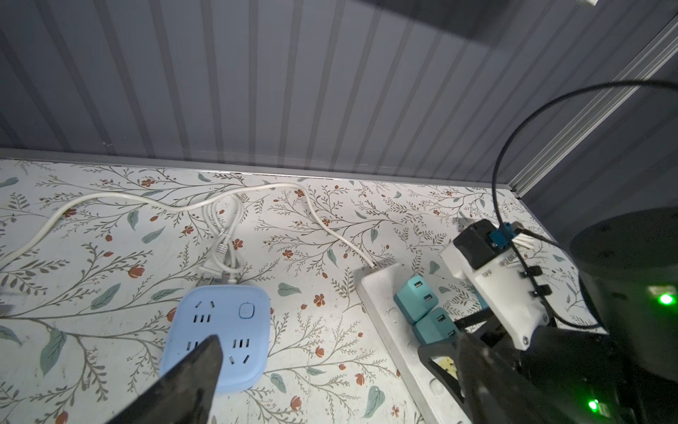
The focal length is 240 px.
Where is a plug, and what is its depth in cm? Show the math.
Location: (415, 298)
Edges: (401, 309), (430, 287)
Size in pixels = sqrt((430 - 401)^2 + (309 - 287)^2) = 36 px
Actual size: about 4.7 cm
Distance from the camera = focal length * actual size / size in pixels = 240 * 4.7 / 36 = 31.3 cm
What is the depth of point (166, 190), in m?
0.37
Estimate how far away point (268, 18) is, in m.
0.33
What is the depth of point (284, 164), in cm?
50.9
